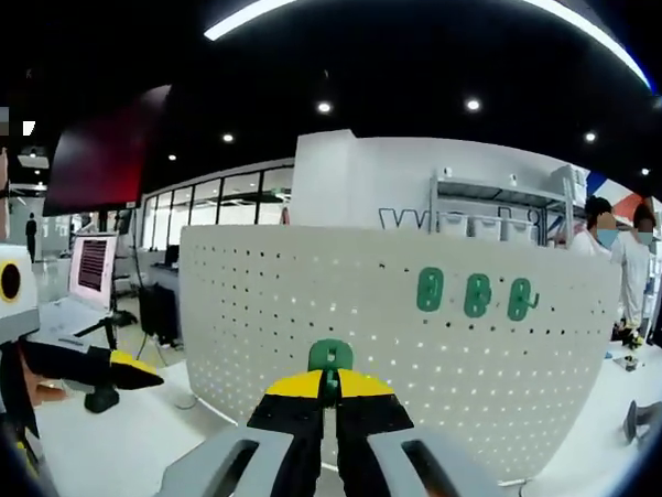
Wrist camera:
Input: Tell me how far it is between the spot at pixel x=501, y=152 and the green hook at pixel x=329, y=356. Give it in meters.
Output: Approximately 3.194 meters.
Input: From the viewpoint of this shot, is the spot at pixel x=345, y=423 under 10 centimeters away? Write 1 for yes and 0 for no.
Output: 1
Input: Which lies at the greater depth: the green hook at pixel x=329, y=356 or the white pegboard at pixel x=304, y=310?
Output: The white pegboard is deeper.
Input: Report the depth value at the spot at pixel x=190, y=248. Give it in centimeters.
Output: It's about 36.2 centimeters away.
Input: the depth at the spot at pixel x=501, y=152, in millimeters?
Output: It's 2141 millimeters away.
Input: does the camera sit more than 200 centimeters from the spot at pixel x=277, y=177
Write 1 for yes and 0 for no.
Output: 1
